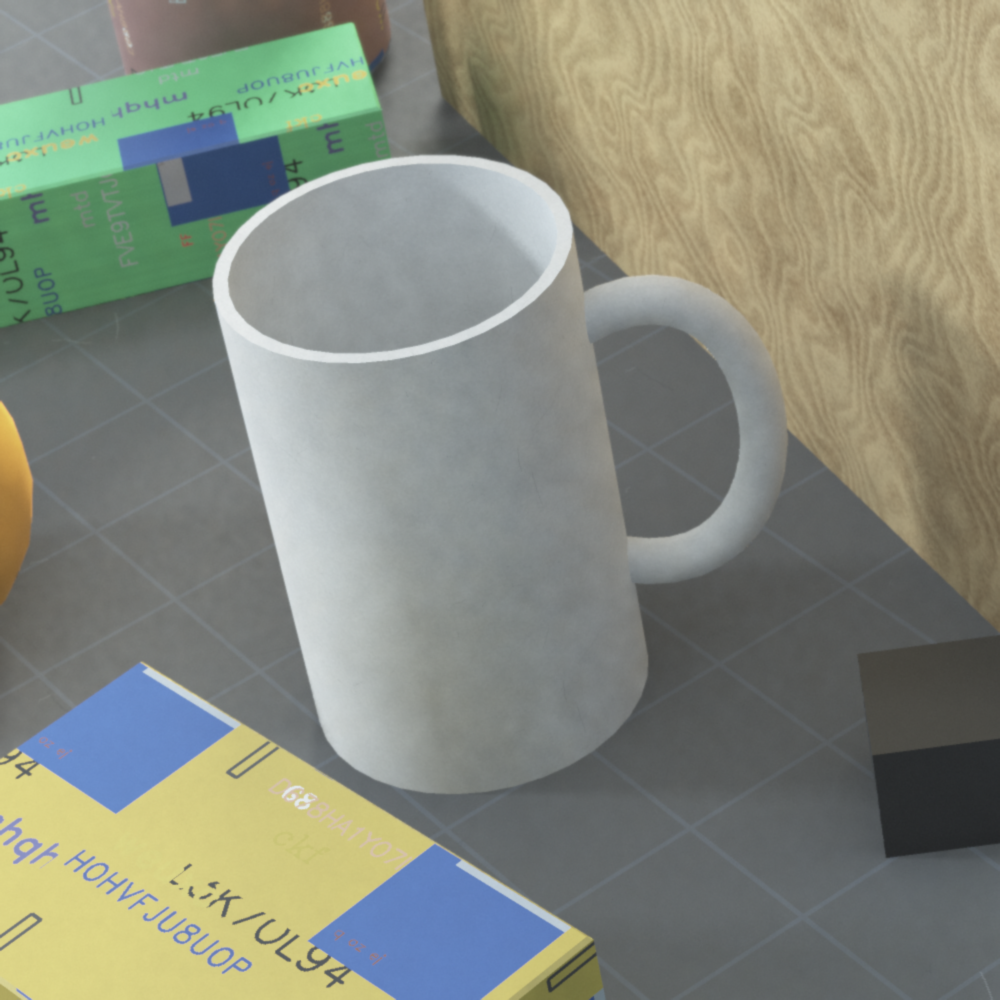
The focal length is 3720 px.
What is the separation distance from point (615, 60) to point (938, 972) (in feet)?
0.832

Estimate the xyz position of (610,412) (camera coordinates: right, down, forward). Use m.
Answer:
(0.026, -0.021, 0.875)

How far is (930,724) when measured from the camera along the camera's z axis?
728 millimetres

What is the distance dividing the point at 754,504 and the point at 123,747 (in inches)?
5.97

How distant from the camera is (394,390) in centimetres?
71.3

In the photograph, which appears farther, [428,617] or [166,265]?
[166,265]

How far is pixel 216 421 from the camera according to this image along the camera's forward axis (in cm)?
89.7

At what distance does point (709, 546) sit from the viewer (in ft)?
2.553

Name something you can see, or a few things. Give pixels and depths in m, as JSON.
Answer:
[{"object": "mug", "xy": [463, 464], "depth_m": 0.725}]

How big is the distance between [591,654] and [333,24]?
0.280 meters

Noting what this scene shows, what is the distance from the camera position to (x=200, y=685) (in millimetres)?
818

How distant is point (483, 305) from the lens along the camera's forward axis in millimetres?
782

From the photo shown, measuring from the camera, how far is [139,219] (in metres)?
0.933

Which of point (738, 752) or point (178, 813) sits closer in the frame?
point (178, 813)

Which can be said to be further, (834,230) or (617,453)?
(617,453)

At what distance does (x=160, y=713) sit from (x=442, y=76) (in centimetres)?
33.4

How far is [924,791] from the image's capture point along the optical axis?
0.730 m

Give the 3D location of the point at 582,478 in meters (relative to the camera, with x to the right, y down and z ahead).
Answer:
(0.017, -0.004, 0.748)
